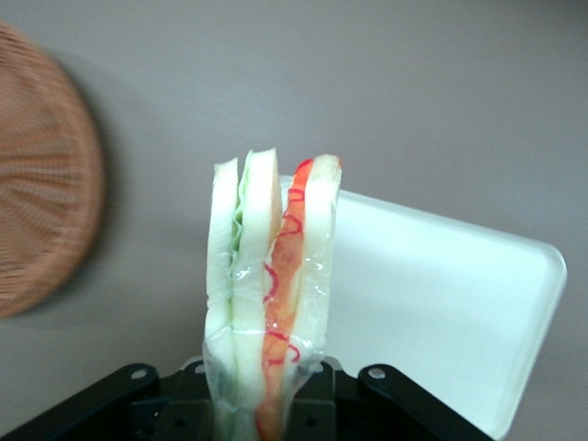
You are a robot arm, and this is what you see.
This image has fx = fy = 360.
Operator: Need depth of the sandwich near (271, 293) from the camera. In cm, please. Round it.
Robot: 11 cm
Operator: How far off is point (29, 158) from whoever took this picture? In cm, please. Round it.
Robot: 36 cm
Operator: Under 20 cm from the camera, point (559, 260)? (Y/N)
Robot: N
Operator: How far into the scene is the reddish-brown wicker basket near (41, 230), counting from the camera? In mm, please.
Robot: 366 mm
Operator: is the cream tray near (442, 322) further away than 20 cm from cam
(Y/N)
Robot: Y
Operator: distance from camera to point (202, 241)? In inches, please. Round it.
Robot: 15 in
